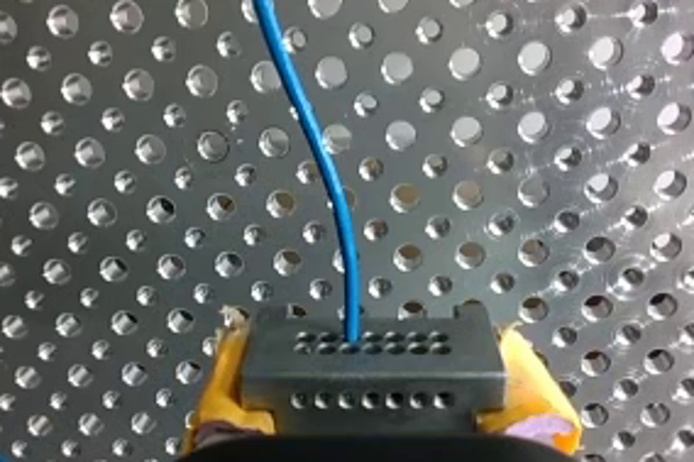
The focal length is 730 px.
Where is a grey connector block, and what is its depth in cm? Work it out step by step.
Pixel: (404, 382)
Opposite edges: (242, 372), (504, 369)
Size in the image = √((504 − 242)² + (372 − 369)²) = 262 px
True size ≈ 3.9 cm
Distance from the camera = focal length × true size ÷ size in the image = 730 × 3.9 ÷ 262 = 10.9 cm
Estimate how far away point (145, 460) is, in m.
0.277
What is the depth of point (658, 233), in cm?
23.1
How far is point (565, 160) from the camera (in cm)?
23.0
